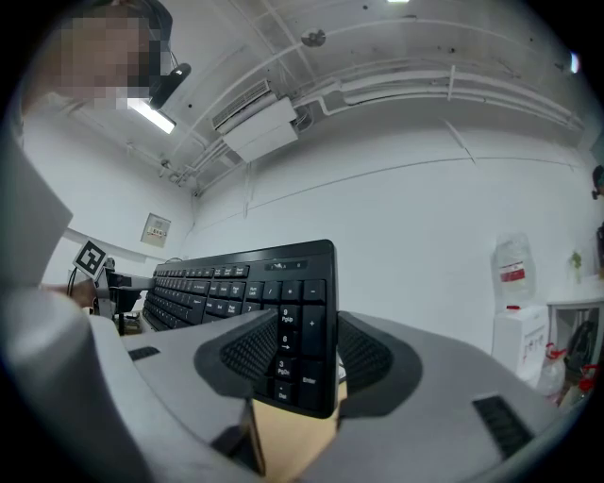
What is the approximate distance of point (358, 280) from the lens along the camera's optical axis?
939 mm

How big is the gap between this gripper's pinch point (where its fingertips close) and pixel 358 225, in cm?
105.1

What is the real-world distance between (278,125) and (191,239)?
98.54 inches

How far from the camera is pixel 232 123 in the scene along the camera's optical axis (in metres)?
1.249

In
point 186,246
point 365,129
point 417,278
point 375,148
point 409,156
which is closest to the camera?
point 417,278

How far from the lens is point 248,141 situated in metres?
1.462

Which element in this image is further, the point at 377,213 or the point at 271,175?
the point at 271,175

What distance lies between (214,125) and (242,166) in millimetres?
887

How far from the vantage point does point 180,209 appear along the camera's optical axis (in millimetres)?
2215

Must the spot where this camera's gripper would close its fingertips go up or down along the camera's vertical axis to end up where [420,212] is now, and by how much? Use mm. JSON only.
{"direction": "up", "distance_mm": 260}

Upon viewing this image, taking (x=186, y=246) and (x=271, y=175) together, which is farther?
(x=186, y=246)

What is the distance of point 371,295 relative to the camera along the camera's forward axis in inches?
34.21

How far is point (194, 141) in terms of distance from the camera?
1.566 meters

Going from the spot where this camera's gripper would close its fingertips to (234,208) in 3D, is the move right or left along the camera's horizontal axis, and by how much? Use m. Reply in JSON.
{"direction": "left", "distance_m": 0.976}

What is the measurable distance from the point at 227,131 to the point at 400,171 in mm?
1893

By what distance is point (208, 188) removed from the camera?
247.0 centimetres

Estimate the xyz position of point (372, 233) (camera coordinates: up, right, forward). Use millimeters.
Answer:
(56, 504, 989)

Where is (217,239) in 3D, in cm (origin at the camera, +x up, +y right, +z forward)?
(2.7, -124.5, 187.8)

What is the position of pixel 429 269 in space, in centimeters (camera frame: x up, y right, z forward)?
(-18.4, 82.0, 74.0)

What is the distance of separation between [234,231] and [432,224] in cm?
203.2

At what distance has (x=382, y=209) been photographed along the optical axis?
0.999 metres

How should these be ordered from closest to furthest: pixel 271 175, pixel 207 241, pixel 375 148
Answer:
pixel 375 148, pixel 271 175, pixel 207 241

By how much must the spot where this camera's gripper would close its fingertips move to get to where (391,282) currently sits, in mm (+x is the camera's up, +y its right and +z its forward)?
(-221, 584, 730)

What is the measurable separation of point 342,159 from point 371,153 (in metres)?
0.298

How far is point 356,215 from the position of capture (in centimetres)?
108.4

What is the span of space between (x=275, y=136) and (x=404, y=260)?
1.794m

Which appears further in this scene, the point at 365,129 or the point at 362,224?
the point at 365,129
